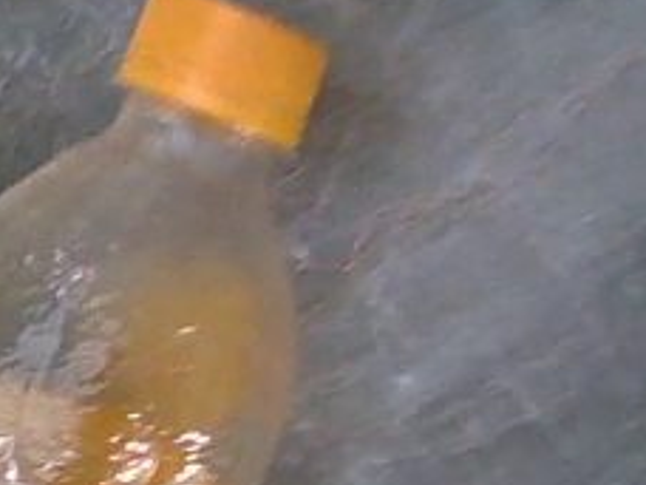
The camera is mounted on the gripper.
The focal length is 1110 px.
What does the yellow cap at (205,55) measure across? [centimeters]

That'd be about 1.7 cm.

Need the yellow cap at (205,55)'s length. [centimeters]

It comes to about 2.8 cm.

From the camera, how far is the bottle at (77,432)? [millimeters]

Depth: 159 mm.

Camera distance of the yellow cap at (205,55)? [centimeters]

That's 16.5 cm.

